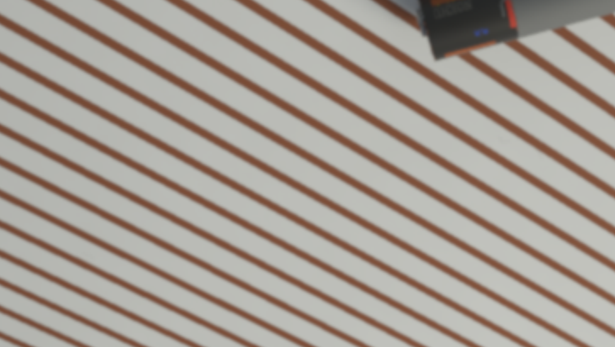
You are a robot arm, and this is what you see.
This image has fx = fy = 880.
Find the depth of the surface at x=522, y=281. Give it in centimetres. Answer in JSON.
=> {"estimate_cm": 27.8}
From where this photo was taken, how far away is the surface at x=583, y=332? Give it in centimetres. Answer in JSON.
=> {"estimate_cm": 28.9}
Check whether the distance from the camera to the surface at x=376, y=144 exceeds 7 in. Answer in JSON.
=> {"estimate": true}
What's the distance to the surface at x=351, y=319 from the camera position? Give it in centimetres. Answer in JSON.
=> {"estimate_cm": 28.7}
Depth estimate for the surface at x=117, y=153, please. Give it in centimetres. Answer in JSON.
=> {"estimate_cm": 25.7}
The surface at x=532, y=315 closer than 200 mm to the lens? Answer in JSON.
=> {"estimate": false}
